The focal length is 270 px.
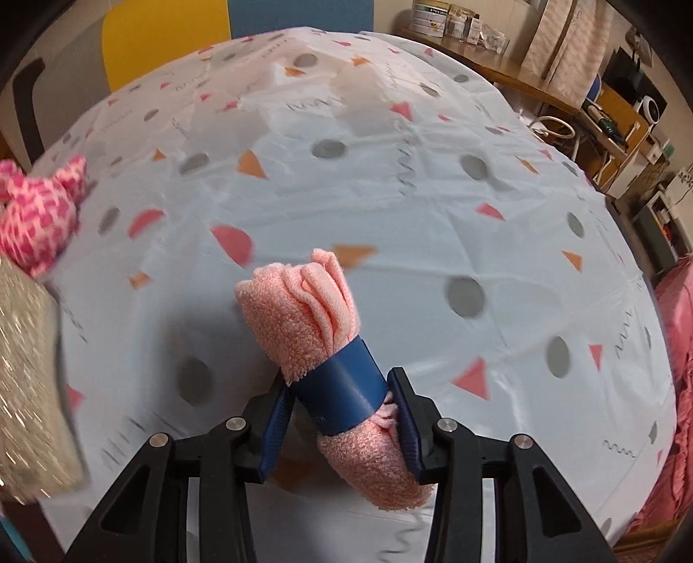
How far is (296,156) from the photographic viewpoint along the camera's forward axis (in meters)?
0.202

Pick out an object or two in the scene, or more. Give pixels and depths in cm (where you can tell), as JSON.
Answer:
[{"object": "ornate gold tissue box", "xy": [30, 381]}, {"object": "tablecloth", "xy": [433, 217], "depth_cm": 18.4}, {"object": "cluttered shelf", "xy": [615, 113]}, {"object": "pink spotted plush", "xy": [39, 212]}, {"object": "rolled pink towel", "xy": [316, 303], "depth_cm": 9.9}]

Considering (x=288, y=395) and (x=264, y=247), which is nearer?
(x=288, y=395)

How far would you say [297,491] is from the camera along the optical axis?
0.379 feet

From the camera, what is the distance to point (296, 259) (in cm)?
16.8

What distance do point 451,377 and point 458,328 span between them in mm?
32

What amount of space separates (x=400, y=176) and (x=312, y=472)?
0.712ft

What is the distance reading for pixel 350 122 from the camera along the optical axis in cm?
21.8

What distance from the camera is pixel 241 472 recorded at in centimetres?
6.1

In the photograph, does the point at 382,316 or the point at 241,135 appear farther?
the point at 241,135

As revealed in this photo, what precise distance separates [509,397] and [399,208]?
153 mm

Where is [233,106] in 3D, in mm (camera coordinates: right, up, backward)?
(-112, 206, -206)

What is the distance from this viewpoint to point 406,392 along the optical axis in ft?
0.314

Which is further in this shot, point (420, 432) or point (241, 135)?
point (241, 135)

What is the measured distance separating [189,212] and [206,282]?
68mm

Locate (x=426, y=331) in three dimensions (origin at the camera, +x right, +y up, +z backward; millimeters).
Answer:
(51, -17, -153)

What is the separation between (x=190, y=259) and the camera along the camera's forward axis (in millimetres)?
161

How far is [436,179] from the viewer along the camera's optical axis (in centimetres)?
19.8
